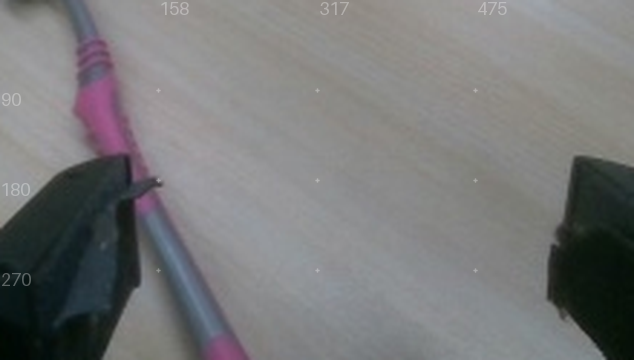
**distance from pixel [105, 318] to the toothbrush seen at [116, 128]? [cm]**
approx. 7.5 centimeters

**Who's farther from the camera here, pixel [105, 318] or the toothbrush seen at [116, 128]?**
the toothbrush seen at [116, 128]

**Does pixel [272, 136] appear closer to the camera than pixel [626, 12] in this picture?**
yes

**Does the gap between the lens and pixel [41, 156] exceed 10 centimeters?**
yes

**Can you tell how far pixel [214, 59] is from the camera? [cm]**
approx. 16.8 centimeters

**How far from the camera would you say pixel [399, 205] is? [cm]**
approx. 15.6 centimeters

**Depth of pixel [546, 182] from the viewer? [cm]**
approx. 16.3 centimeters

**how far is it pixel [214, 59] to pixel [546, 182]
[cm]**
approx. 9.3 centimeters

